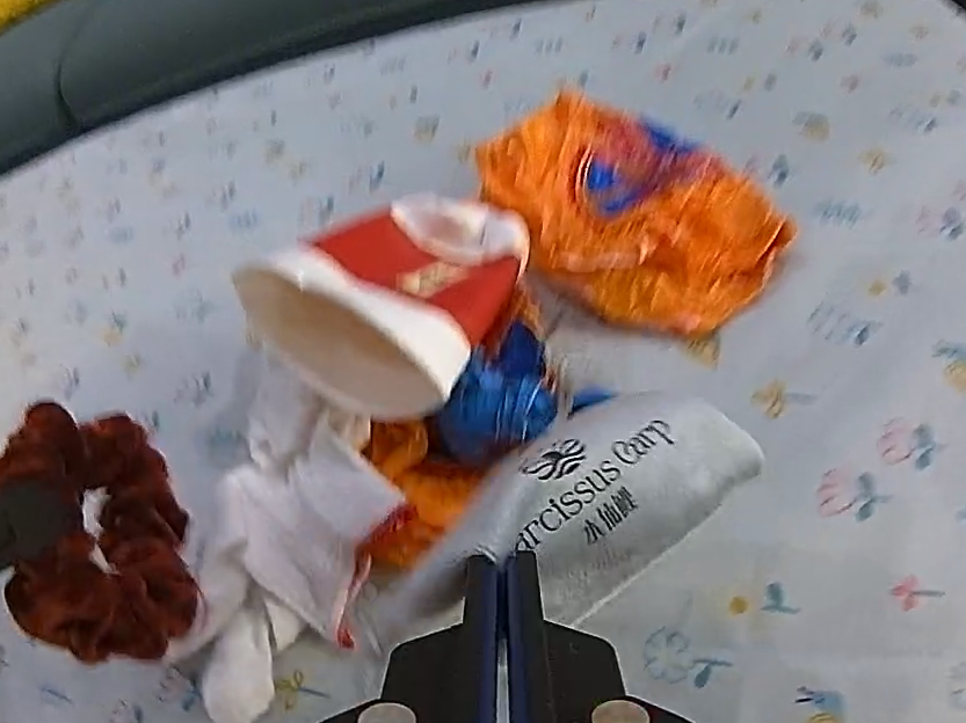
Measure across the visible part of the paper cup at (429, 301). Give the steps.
Real size ~ 8.8 cm
Opposite edges: (283, 360), (526, 263)
Apparent size = sqrt((526 - 283)**2 + (360 - 263)**2) = 262 px
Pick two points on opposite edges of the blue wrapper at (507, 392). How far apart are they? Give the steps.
Real size ~ 4.7 cm
Opposite edges: (438, 446), (545, 364)
Apparent size = sqrt((545 - 438)**2 + (446 - 364)**2) = 135 px
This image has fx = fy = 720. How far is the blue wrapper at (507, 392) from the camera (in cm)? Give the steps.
Depth = focal length * real size / apparent size = 720 * 4.7 / 135 = 25.1 cm
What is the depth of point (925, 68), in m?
0.30
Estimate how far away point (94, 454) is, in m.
0.19
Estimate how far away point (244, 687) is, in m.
0.21
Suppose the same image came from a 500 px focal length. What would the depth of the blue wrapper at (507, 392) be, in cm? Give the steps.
Depth = focal length * real size / apparent size = 500 * 4.7 / 135 = 17.4 cm
